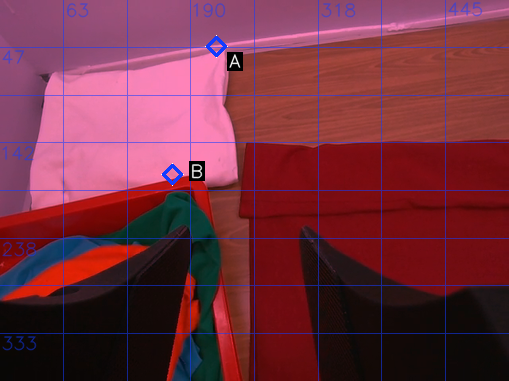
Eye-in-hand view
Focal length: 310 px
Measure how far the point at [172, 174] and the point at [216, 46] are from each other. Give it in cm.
approx 27.0 centimeters
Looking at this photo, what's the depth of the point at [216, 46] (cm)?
Roughly 52.8 centimeters from the viewpoint.
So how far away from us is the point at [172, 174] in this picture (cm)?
About 38.9 centimeters from the camera.
